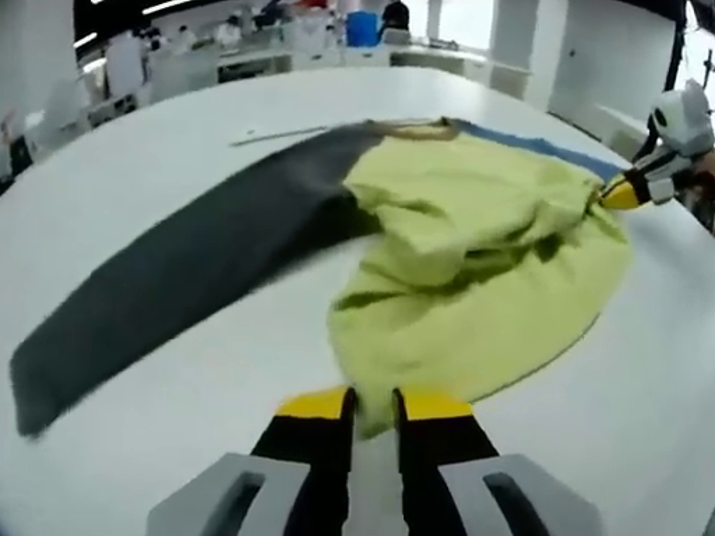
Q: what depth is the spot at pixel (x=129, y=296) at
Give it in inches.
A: 6.1 inches.
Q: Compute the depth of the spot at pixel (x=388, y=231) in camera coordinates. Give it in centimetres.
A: 16.4 centimetres.
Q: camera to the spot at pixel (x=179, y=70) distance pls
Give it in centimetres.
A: 117.8 centimetres.
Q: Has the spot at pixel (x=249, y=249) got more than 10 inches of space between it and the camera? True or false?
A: False.
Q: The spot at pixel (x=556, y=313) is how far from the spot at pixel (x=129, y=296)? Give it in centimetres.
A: 27.5 centimetres.
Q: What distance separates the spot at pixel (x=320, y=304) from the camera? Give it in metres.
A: 0.160 metres.
